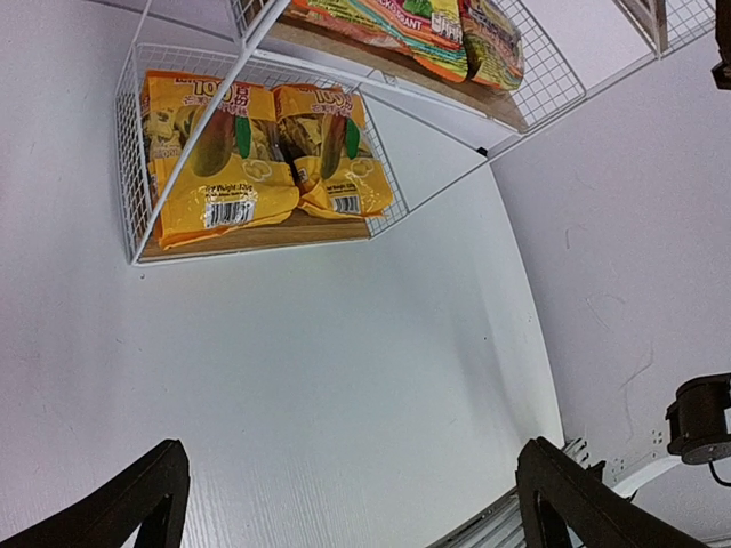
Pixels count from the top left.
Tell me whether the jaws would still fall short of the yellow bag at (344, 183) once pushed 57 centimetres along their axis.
nope
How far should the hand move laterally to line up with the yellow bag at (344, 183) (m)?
My estimate is 0.012 metres to the left.
